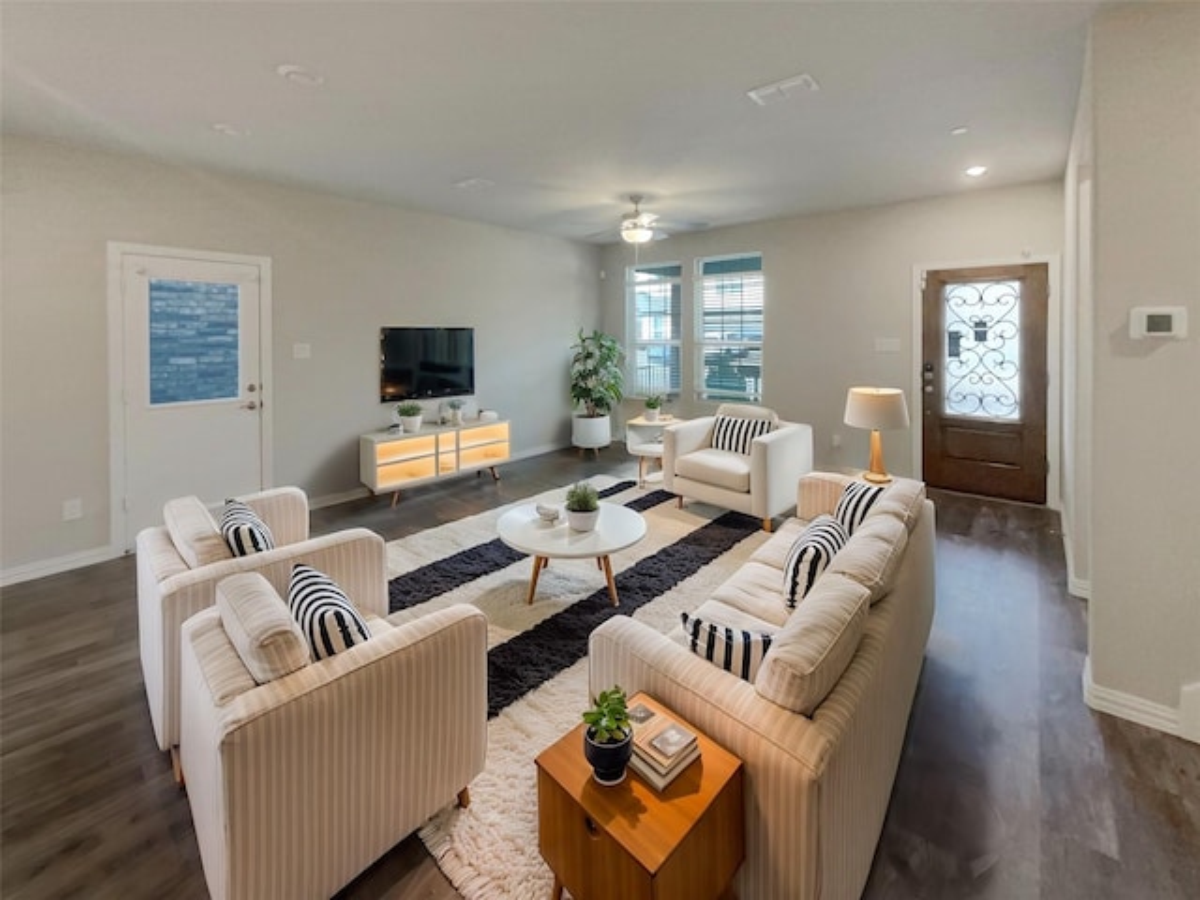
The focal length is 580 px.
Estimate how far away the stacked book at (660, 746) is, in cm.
130.0
